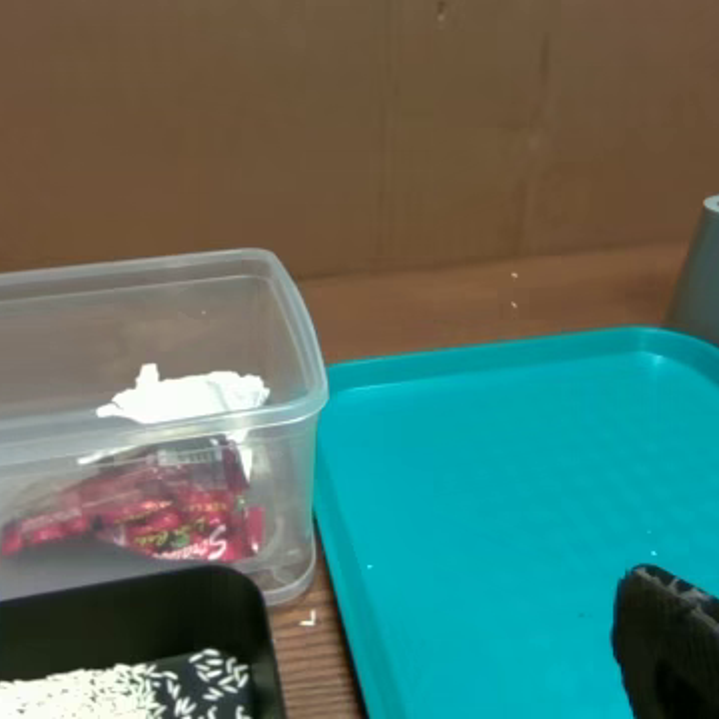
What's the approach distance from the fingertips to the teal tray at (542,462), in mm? Approx. 242 mm.
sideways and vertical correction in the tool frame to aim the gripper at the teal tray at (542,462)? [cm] Right 13.6 cm; down 14.6 cm.
